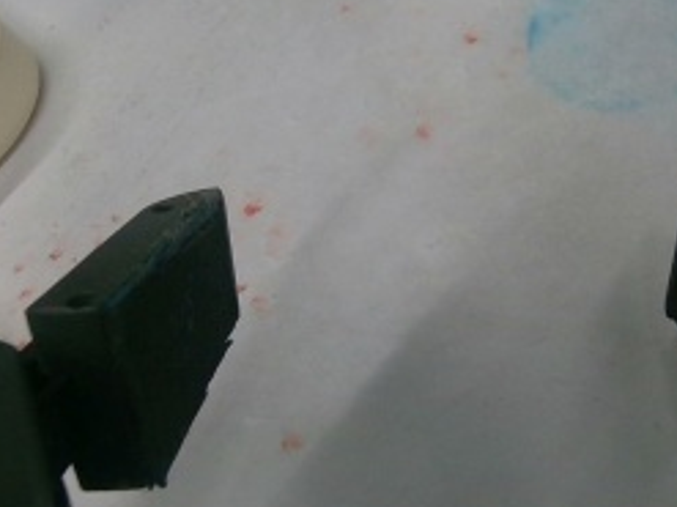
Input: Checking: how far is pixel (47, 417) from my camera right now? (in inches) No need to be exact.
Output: 3in.
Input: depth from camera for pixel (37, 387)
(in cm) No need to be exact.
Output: 8cm.
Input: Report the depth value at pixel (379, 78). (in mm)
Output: 154mm.
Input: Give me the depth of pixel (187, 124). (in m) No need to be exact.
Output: 0.17m.
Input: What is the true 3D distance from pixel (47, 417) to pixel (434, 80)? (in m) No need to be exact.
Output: 0.11m.
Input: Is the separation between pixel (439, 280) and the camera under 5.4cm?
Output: No.
